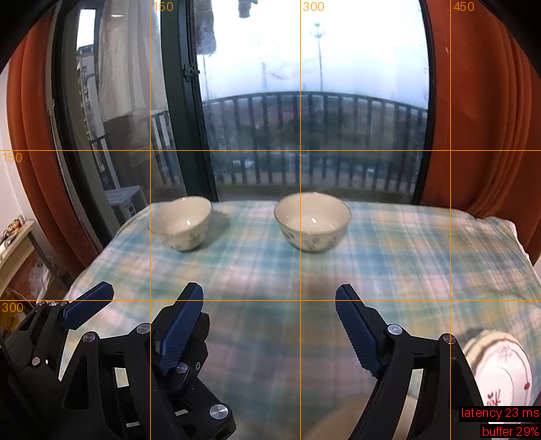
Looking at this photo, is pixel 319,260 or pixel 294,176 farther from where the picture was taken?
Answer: pixel 294,176
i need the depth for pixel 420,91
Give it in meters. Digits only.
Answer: 0.374
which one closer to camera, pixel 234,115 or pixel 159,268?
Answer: pixel 159,268
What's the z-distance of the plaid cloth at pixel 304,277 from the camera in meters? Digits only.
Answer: 0.309
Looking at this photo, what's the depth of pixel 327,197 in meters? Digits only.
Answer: 0.365
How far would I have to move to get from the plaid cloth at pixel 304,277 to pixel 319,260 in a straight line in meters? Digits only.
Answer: 0.044
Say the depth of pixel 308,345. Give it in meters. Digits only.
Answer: 0.222
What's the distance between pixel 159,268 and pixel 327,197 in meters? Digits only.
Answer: 0.333
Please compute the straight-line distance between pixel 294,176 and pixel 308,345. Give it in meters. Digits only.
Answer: 0.532
